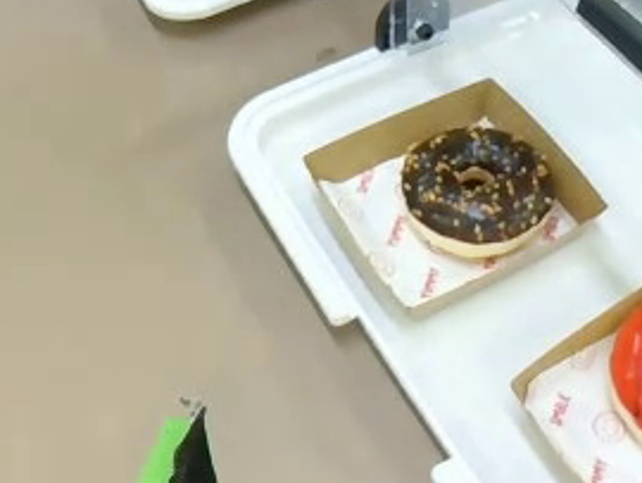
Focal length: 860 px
Checking: how far is the table seen at (x=27, y=227) from my camera right now?
1) 81.5 cm
2) 117.7 cm
3) 39.0 cm
4) 56.4 cm
-> 4
From the camera, how far is the point at (x=65, y=186)?
1) 90.8 cm
2) 141.8 cm
3) 58.1 cm
4) 37.2 cm
-> 3
What is the distance between the camera and the point at (x=353, y=289)?
1) 50.0 cm
2) 75.6 cm
-> 1
How far is the point at (x=98, y=334) from where the picture was taken?
1) 132.7 cm
2) 31.8 cm
3) 51.2 cm
4) 82.4 cm
-> 3
What is the distance between the camera and the point at (x=367, y=410)?
1) 47.0 cm
2) 91.7 cm
-> 1
Could you work out the distance between the table seen at (x=27, y=227) and the point at (x=65, y=186)?
1) 2.4 cm
2) 1.5 cm
3) 0.9 cm
4) 4.0 cm
-> 4
